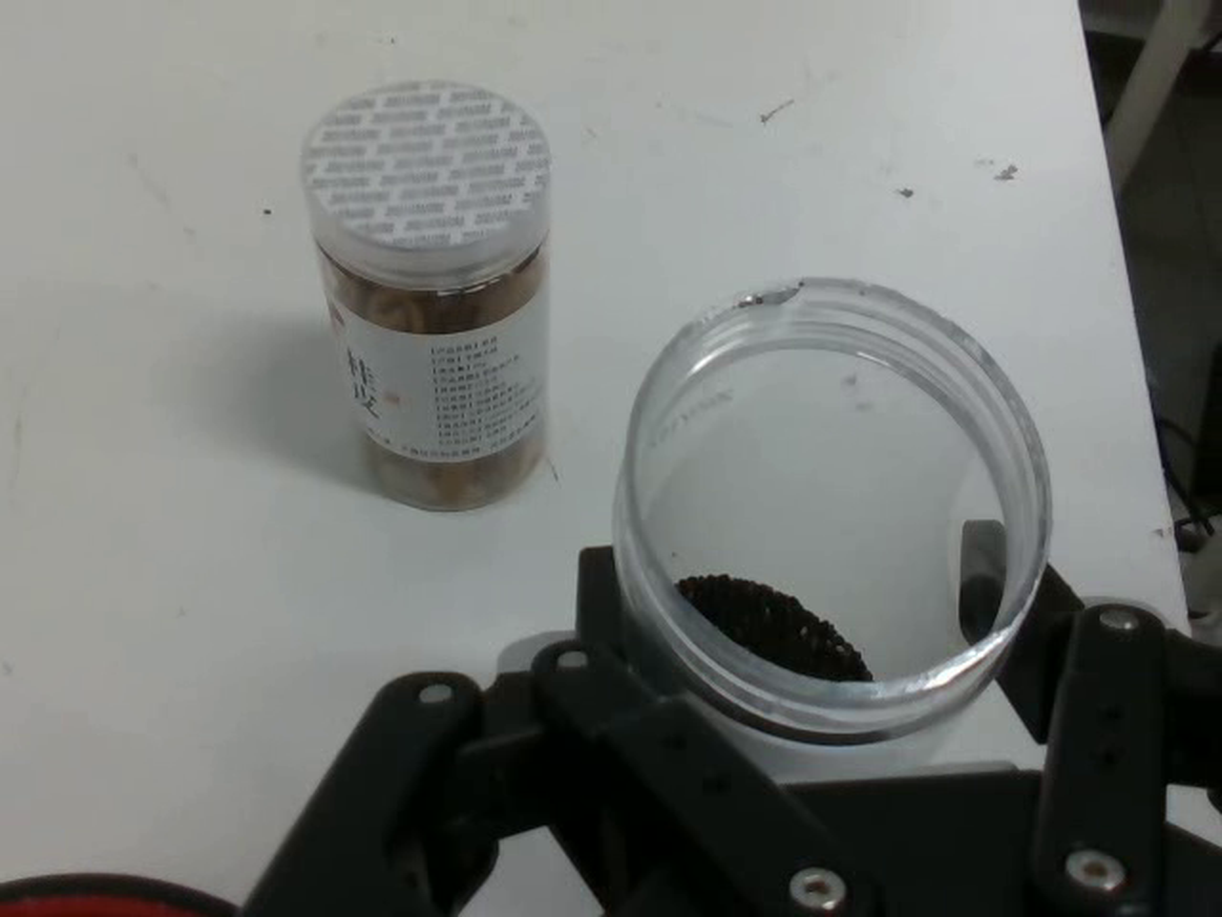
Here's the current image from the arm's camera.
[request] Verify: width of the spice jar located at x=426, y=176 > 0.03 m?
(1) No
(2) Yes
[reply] (2)
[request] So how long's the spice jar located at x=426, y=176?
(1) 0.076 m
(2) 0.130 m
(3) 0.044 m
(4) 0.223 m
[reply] (2)
